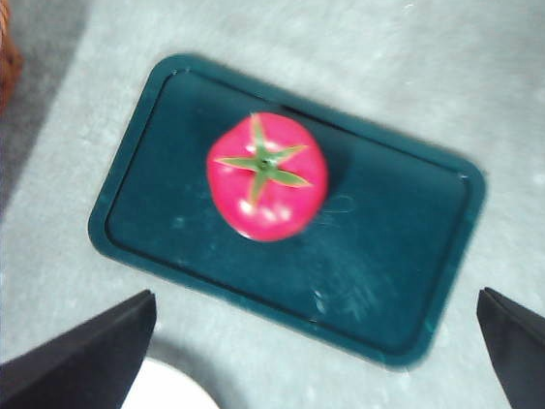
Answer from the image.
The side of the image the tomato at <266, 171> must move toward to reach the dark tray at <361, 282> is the right.
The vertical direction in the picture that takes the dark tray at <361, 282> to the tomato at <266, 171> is up.
